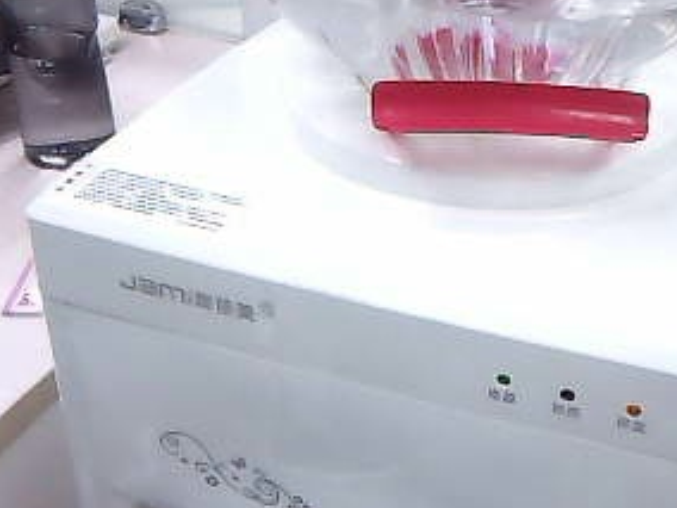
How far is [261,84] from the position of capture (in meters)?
0.540

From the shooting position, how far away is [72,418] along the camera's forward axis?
1.673 feet

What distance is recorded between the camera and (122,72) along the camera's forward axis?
104.6cm

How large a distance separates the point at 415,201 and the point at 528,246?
0.173ft

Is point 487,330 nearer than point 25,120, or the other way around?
point 487,330

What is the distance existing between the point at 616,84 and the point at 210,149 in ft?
0.587

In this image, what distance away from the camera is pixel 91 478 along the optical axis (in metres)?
0.527

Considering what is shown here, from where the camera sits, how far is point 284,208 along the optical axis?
44.5cm

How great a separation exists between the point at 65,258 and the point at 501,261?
17.8cm

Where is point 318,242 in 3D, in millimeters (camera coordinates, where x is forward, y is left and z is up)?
(425, 8, 5)

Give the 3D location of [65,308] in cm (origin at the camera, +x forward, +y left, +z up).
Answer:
(47.5, 11.2, -2.2)

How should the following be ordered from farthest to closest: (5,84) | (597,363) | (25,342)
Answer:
1. (5,84)
2. (25,342)
3. (597,363)

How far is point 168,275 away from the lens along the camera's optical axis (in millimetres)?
438

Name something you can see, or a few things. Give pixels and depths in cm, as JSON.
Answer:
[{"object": "dispenser", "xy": [430, 285], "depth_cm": 40.1}]

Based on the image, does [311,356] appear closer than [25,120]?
Yes

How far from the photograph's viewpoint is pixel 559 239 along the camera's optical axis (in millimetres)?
418

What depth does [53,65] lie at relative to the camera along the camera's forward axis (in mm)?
852

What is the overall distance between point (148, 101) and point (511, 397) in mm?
672
